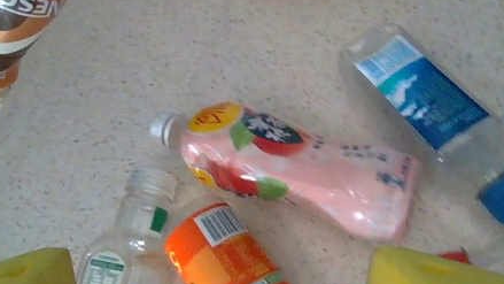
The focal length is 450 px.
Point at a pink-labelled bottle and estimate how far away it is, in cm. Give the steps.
Position in the image: (242, 152)
Edge pixels: (150, 127), (411, 204)
Size in pixels = √((411 - 150)² + (204 - 127)²) = 272 px
Physical size ≈ 20.6 cm
Distance from the camera = focal length × physical size / size in pixels = 450 × 20.6 / 272 = 34.1 cm
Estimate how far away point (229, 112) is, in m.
0.343
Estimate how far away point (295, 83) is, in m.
0.408
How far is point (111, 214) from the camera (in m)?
0.409
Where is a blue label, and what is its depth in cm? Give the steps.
Position in the image: (426, 98)
Edge pixels: (380, 49), (462, 131)
Size in pixels = √((462 - 380)² + (131 - 49)²) = 116 px
Physical size ≈ 8.4 cm
Distance from the camera = focal length × physical size / size in pixels = 450 × 8.4 / 116 = 32.6 cm
